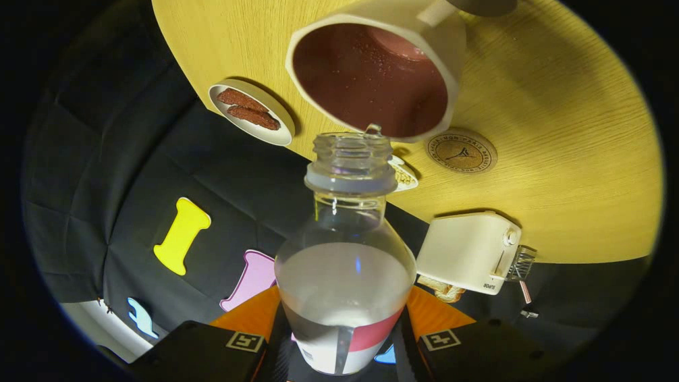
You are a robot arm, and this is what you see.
### what depth is the round cork coaster located at (x=461, y=151) at
about 25.1 centimetres

### From where the camera sits, does pixel (x=275, y=192) lie nearer than pixel (x=252, y=69)?
no

### Check whether the distance from the camera to pixel (x=409, y=338) is below 4 centimetres.
no

### How far into the scene is pixel (x=460, y=337), counting from the camera?
about 6.0 centimetres

### For the log: distance between pixel (x=403, y=98) and pixel (x=412, y=241)?
about 63.2 centimetres

